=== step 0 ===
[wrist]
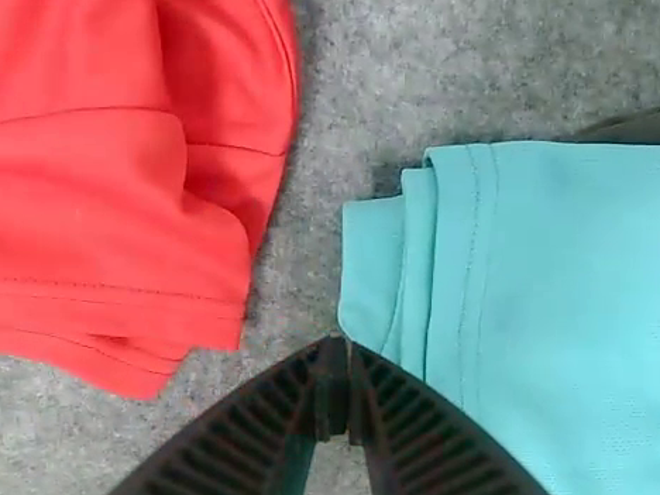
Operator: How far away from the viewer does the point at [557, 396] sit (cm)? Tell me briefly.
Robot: The camera depth at the point at [557, 396] is 20.8cm.
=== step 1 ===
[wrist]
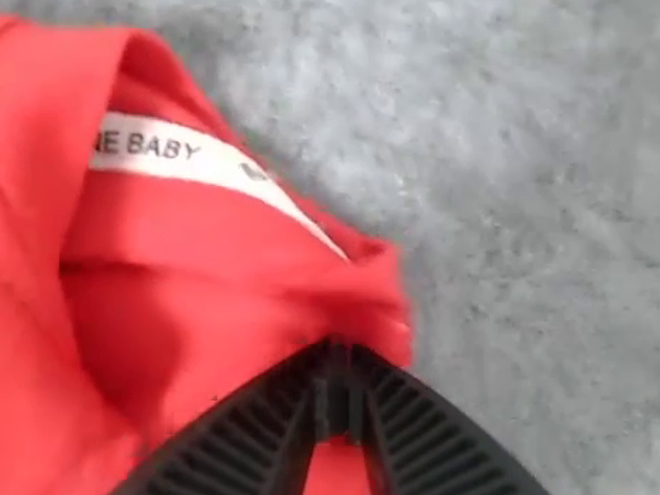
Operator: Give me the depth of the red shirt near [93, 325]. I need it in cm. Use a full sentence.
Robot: The camera sees the red shirt near [93, 325] at a depth of 12.0cm.
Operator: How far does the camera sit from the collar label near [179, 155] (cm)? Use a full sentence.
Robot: The collar label near [179, 155] has a depth from the camera of 11.6cm.
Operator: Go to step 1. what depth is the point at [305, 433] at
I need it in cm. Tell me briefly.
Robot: The point at [305, 433] lies at roughly 11.2cm from the camera.
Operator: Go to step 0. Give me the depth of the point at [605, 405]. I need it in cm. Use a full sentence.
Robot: The z-distance from the camera to the point at [605, 405] is 20.8cm.
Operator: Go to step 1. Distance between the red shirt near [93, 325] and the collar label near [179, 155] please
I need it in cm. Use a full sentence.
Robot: distance from the red shirt near [93, 325] to the collar label near [179, 155] is roughly 3.5cm
